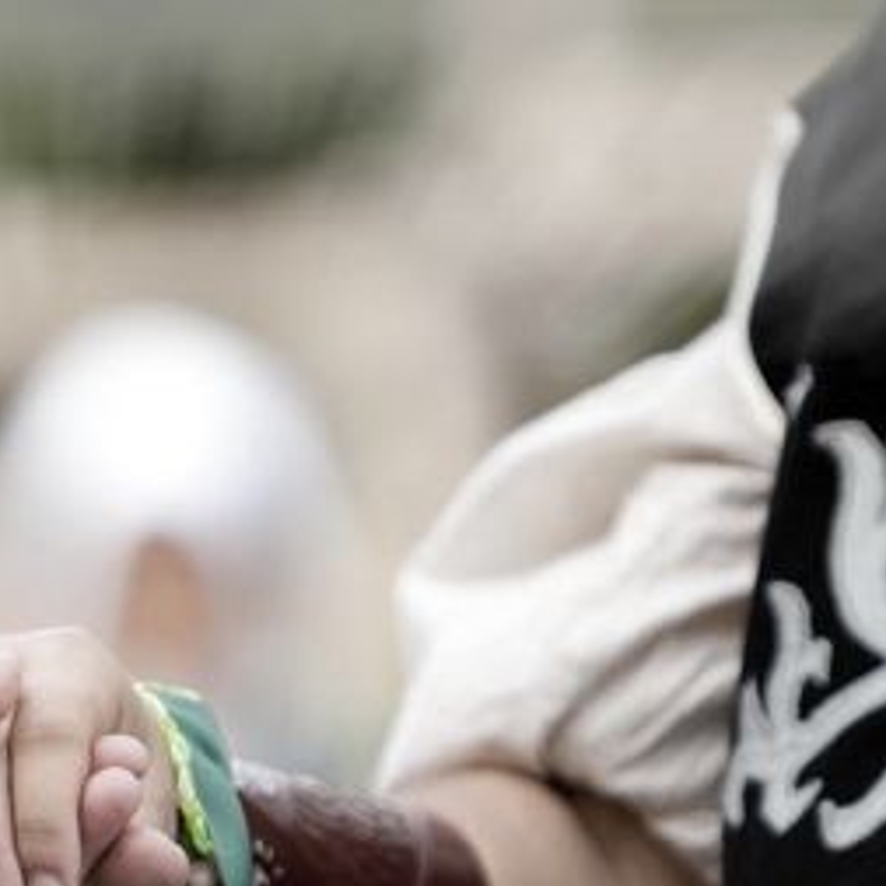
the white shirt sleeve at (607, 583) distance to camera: 165 cm
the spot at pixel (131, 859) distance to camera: 145 cm
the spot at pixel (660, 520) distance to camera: 164 cm
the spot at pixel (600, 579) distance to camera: 165 cm
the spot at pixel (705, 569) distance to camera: 163 cm
